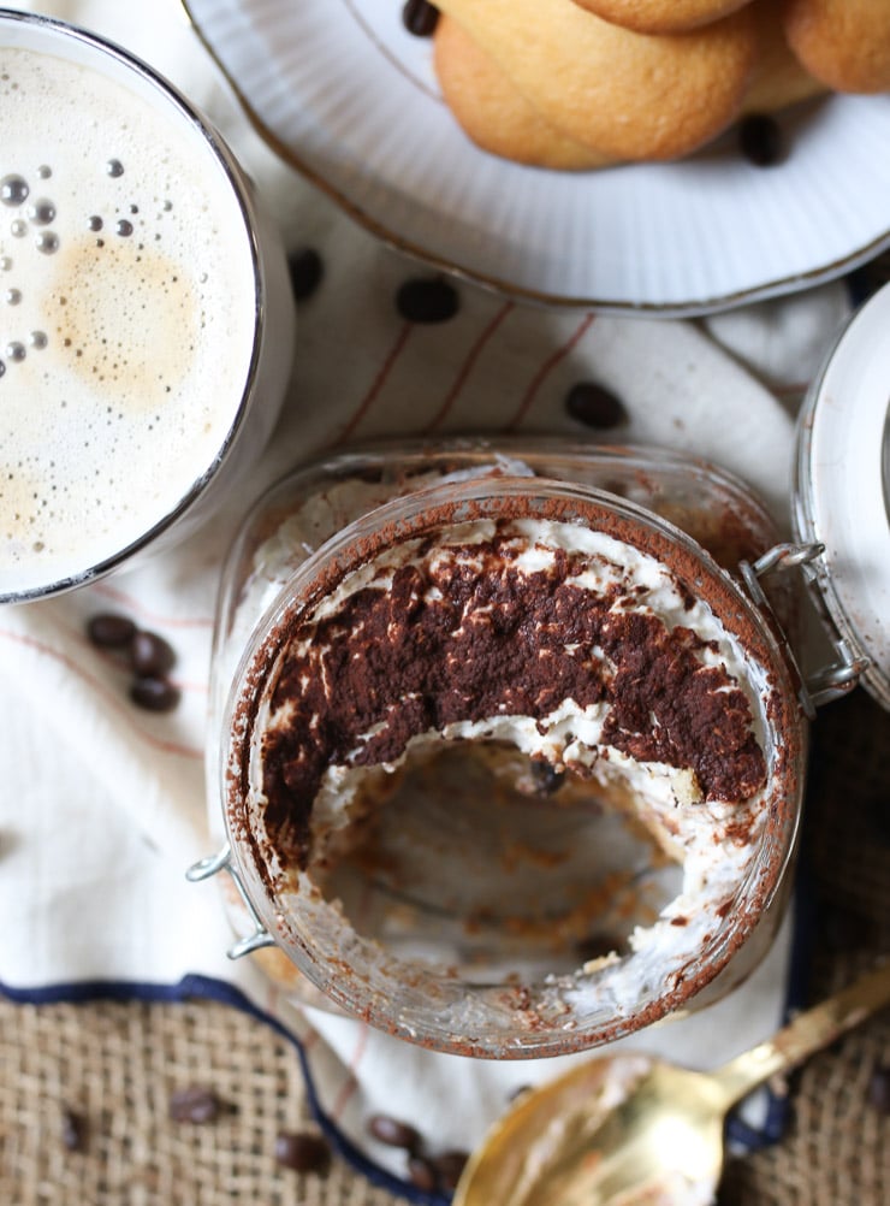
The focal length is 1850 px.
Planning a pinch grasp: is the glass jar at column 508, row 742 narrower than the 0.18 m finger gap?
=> Yes
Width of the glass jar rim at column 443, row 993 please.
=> 0.092 m
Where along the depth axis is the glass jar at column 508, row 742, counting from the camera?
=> 0.324 m
